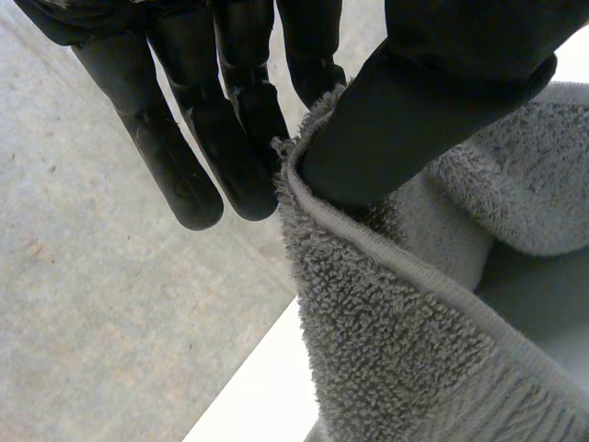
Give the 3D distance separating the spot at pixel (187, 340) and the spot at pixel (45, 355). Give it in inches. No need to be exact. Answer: 9 inches
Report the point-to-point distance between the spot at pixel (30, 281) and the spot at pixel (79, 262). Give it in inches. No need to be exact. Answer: 3 inches
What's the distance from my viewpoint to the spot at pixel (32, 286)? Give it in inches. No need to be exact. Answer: 23 inches
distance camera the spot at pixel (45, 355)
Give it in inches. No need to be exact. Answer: 23 inches
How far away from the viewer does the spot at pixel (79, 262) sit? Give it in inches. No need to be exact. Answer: 24 inches
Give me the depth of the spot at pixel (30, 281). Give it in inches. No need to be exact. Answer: 23 inches
